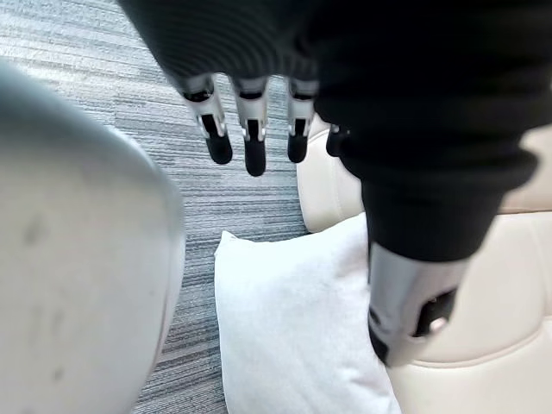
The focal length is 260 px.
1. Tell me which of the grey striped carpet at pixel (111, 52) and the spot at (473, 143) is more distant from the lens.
the grey striped carpet at pixel (111, 52)
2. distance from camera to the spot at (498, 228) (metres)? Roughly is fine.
approximately 0.41 m
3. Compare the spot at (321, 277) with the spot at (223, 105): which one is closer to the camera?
the spot at (321, 277)
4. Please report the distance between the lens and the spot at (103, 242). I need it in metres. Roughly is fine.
approximately 0.12 m
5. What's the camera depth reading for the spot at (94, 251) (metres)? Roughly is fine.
approximately 0.12 m
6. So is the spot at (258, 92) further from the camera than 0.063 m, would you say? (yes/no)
yes
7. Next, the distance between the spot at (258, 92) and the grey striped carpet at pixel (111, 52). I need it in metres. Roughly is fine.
approximately 0.64 m
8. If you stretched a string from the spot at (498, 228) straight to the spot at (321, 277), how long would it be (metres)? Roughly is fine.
approximately 0.30 m
